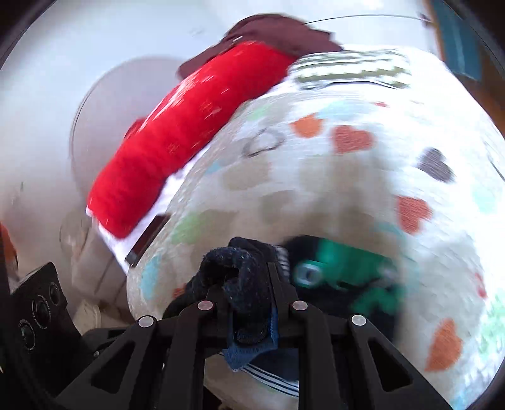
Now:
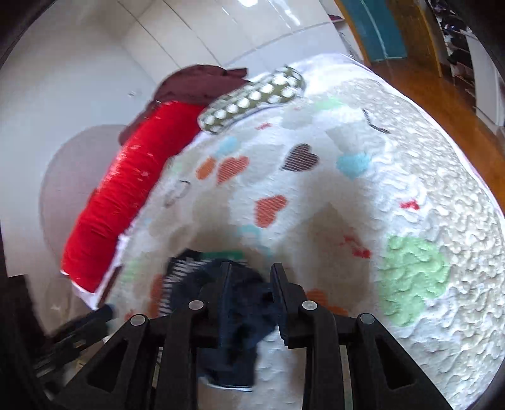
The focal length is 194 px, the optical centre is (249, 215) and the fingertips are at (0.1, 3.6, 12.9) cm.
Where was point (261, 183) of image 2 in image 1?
[397, 175]
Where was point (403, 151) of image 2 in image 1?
out of view
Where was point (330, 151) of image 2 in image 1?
[465, 173]
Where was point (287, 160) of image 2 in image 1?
[420, 159]
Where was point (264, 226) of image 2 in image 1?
[408, 232]
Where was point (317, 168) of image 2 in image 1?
[455, 186]
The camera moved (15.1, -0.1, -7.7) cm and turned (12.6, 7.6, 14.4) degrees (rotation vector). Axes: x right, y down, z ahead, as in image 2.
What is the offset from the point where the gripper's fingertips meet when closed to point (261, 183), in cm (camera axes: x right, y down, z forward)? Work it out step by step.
Same point in image 1: (397, 175)
Lens distortion: too large to triangulate
Estimated depth ≈ 33.3 cm
Right of the camera = (x - centre x) × depth / focal length = (261 - 249) × 33.3 / 194 = 2.1 cm
Down from the camera = (y - centre y) × depth / focal length = (183 - 215) × 33.3 / 194 = -5.5 cm
From the fingertips = (right, down, depth) - fingertips = (2.1, -5.5, 33.3) - (0.1, 3.6, 12.9) = (2.0, -9.1, 20.4) cm
Is that point where the fingertips would close? no
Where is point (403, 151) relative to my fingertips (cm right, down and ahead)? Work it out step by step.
Same point in image 1: out of view, so can't triangulate
Estimated depth ≈ 19.7 cm
Right of the camera ≈ 21.7 cm
Down from the camera ≈ -9.0 cm
From the fingertips = (right, down, depth) - fingertips = (21.7, -9.0, 19.7) - (0.1, 3.6, 12.9) = (21.6, -12.6, 6.8) cm
Is that point where the fingertips would close? no
